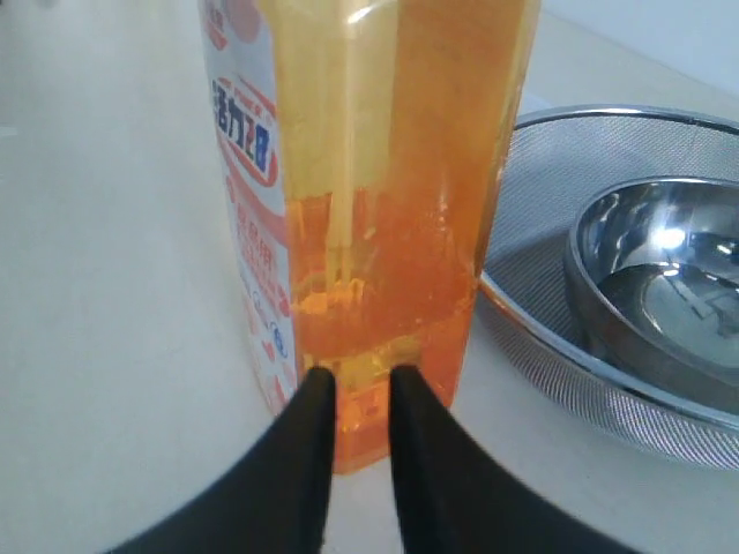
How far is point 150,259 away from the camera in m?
0.338

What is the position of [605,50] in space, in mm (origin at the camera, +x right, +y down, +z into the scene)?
(254, -217, 615)

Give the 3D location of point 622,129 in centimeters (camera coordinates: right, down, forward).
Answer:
(14.5, -7.0, 32.6)

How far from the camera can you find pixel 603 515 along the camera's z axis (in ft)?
0.735

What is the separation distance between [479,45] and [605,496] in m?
0.186

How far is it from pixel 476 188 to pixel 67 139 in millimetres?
389

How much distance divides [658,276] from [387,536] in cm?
17.2

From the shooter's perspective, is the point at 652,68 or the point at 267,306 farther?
the point at 652,68

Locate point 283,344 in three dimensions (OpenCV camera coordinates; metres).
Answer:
(-0.030, 0.032, 0.199)

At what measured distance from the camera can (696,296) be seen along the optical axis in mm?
265

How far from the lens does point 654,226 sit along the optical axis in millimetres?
279

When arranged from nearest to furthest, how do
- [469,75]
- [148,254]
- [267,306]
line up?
[469,75]
[267,306]
[148,254]

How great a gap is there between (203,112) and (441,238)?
370 mm

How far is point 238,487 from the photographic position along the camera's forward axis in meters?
0.072

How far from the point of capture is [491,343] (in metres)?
0.291

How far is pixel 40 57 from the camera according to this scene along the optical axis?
57.0cm

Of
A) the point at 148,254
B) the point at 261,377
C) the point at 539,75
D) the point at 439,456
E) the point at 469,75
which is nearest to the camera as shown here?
the point at 439,456

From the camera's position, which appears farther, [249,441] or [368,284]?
[249,441]

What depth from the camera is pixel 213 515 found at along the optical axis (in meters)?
0.067

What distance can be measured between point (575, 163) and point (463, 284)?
171 mm

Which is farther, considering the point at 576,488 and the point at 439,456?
the point at 576,488

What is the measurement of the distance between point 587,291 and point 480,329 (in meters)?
0.081

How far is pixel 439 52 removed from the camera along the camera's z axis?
0.134 m
